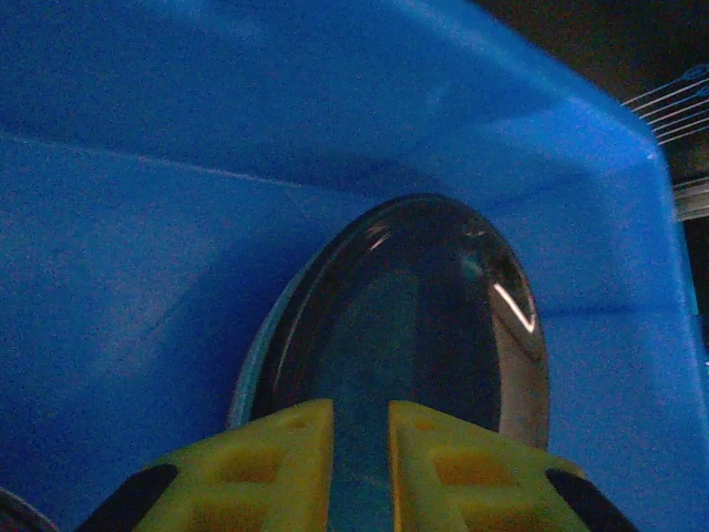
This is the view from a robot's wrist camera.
The real-world distance between the dark glossy plate at (420, 320) and the plastic bin at (165, 222) is approximately 9.2cm.
The depth of the dark glossy plate at (420, 320) is 15.6cm.
The estimated distance from the point at (108, 493) to the point at (161, 103) is 10.5cm.
